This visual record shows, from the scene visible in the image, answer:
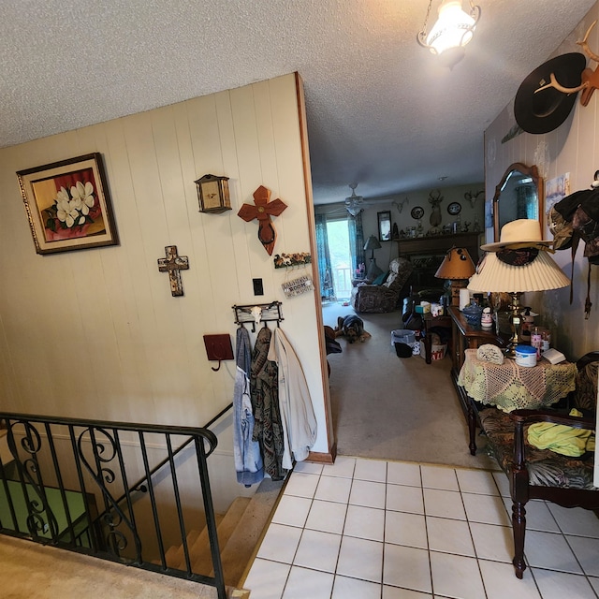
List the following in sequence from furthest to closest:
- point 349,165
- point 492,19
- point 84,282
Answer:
point 349,165 > point 84,282 > point 492,19

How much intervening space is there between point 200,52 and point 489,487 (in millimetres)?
2786

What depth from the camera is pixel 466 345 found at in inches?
94.1

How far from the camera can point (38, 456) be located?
2951mm

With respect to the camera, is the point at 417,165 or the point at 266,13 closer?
the point at 266,13

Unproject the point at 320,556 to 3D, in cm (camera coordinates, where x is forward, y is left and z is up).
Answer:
(144, -10, -122)

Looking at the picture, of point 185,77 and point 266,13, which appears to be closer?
point 266,13

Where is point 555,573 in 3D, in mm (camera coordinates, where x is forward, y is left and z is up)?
(1266, -1069, -1143)

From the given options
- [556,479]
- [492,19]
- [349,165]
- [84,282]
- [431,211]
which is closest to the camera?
[556,479]

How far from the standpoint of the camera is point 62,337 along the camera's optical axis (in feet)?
8.20

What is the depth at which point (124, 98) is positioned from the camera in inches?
71.9

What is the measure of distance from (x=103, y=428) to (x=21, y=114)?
6.68 feet

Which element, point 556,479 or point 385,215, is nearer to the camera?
point 556,479

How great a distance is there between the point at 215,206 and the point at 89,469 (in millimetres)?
1464

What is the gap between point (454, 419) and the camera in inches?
95.0

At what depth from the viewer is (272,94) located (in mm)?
1767

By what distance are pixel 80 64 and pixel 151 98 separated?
39 cm

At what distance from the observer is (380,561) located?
1.39 meters

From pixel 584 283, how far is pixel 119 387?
3.18 metres

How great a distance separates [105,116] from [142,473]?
2740mm

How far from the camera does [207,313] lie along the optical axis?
2111mm

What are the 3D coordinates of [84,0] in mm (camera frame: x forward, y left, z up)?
(1158, 821, 1143)

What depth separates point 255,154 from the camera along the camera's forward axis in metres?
1.84
